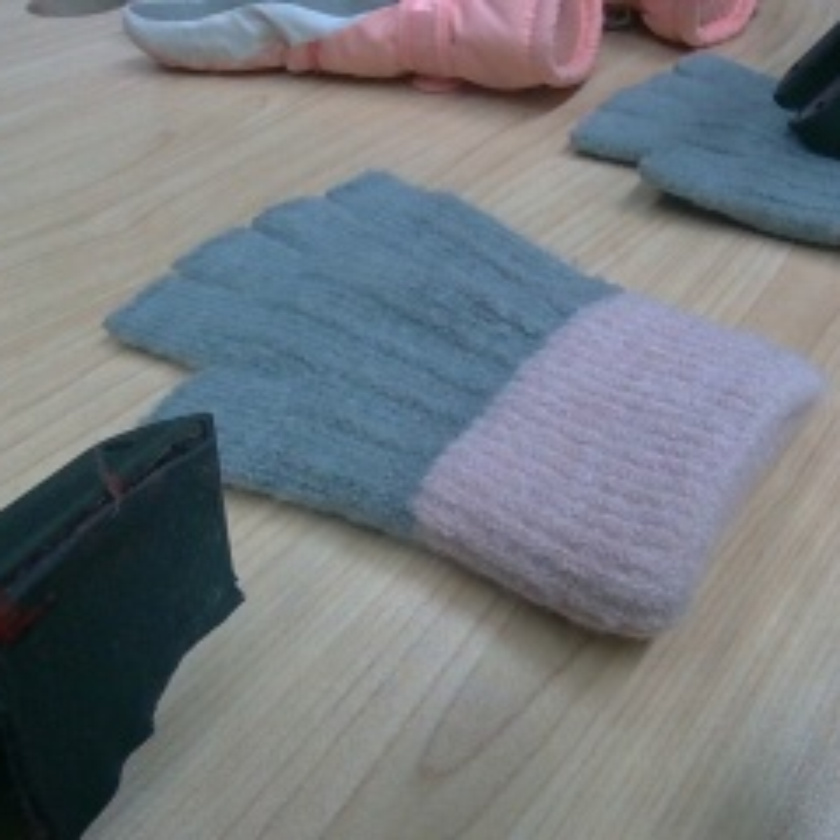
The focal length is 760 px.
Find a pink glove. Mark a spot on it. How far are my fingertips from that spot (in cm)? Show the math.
Where the fingertips would meet: pixel (589, 471), depth ≈ 11.4 cm
Pink glove: pixel (505, 43), depth ≈ 27.2 cm
Forward = object depth - fingertip depth = 27.2 - 11.4 = 15.8 cm
Right of the fingertips ≈ -1.7 cm
Down from the fingertips ≈ -14.3 cm
Straight-line distance = sqrt(forward^2 + right^2 + down^2) = sqrt(15.8^2 + (-1.7)^2 + (-14.3)^2) = 21.4 cm
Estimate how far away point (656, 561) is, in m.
0.127
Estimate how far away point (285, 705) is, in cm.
12.5
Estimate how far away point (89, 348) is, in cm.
18.9
